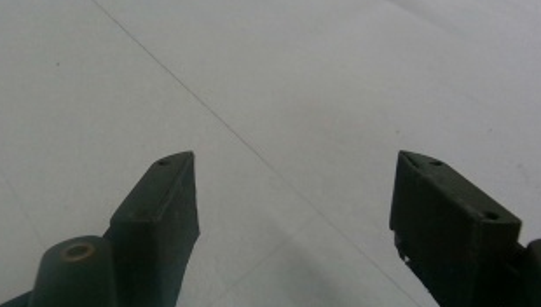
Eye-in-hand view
**Which is at a greater distance from the camera, the surface at (379,77) or the surface at (302,236)?**
The surface at (379,77).

**How much distance separates the camera from the surface at (191,129)?**
18.2cm.

**So how far away from us is the surface at (239,203) in this picture?**
16.0cm.

**I need to know which of the surface at (110,175) and the surface at (482,252) is farther from the camera.**
The surface at (110,175).

**How far back from the lens is the surface at (264,224)?**
15.5cm.

**Give the 3D distance separating the surface at (302,236) and the surface at (110,175).**
8.8cm.

